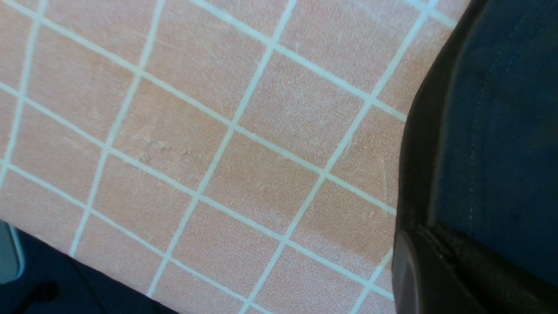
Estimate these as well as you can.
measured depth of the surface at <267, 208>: 19.2 cm
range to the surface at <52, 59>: 18.0 cm
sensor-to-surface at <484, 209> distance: 17.3 cm
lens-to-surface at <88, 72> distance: 18.0 cm
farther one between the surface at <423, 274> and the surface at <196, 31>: The surface at <196, 31>
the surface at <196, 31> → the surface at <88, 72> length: 5.5 cm
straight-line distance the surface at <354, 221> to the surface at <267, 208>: 4.2 cm
